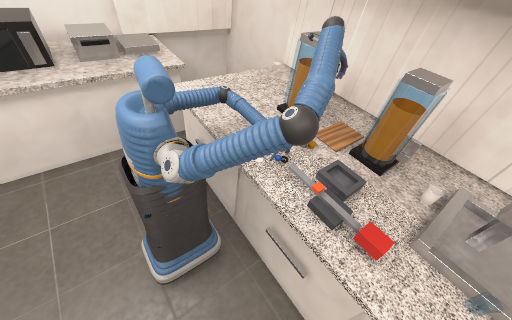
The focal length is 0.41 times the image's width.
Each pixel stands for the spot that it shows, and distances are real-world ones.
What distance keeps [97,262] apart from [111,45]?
6.571 ft

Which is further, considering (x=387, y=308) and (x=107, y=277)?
(x=107, y=277)

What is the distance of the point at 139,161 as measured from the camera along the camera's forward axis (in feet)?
3.028

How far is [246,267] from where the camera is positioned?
181.8 cm

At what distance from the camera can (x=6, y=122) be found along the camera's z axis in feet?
6.017

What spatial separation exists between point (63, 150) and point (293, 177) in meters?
2.369

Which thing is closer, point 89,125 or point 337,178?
point 337,178

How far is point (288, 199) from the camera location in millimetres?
1236

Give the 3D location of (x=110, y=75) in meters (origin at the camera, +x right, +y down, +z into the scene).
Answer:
(-1.346, -0.782, 2.027)

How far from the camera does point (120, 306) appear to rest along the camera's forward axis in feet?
5.032

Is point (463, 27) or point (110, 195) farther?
point (110, 195)

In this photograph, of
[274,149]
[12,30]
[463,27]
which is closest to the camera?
[274,149]

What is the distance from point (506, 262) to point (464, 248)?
197mm

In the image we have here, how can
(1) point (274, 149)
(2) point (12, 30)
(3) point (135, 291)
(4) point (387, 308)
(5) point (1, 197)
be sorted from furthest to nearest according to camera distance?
(5) point (1, 197), (2) point (12, 30), (3) point (135, 291), (4) point (387, 308), (1) point (274, 149)

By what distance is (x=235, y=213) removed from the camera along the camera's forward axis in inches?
78.60

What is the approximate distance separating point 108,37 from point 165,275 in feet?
7.324

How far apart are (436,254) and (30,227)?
2863 millimetres

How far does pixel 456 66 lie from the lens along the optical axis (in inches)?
56.82

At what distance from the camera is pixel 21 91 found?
1734mm

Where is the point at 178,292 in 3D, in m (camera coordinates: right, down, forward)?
(-0.578, 0.988, 1.635)

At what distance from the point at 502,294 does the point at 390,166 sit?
2.551 ft

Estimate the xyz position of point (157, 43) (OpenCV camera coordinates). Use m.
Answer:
(-1.116, -1.320, 2.483)

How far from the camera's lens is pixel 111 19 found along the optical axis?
8.629 ft
